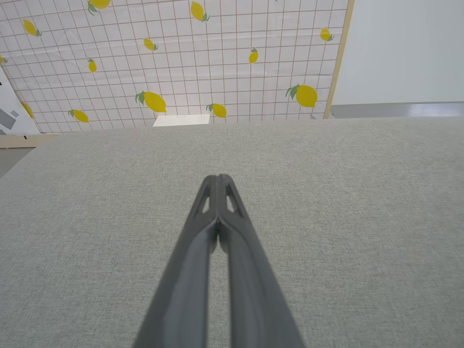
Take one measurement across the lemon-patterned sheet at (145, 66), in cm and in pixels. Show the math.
Actual size ≈ 127.1 cm
Edges: (2, 66), (334, 66)
Size in the image = 334 − 2 = 332 px
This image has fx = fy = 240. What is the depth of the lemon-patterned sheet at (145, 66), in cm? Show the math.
Distance from the camera = focal length × actual size ÷ size in the image = 240 × 127.1 ÷ 332 = 91.9 cm
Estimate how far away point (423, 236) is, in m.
0.221
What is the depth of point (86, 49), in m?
0.844
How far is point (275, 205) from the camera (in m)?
0.266
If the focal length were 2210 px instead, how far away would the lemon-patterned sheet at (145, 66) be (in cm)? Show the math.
Distance from the camera = focal length × actual size ÷ size in the image = 2210 × 127.1 ÷ 332 = 846.1 cm
